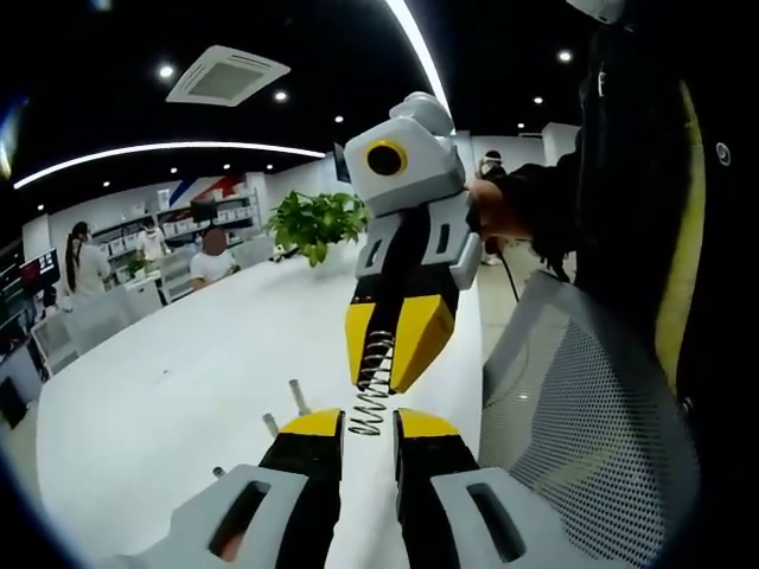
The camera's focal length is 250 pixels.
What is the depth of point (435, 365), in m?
0.37
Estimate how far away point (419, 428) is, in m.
0.08
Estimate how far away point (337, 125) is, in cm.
423.2
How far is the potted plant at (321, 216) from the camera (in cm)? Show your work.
Real size ≈ 23.4 cm
Edge pixels: (300, 251), (336, 193)
Size in pixels = √((336 − 300)² + (251 − 193)²) = 68 px
Depth = focal length × real size ÷ size in pixels = 250 × 23.4 ÷ 68 = 86.0 cm
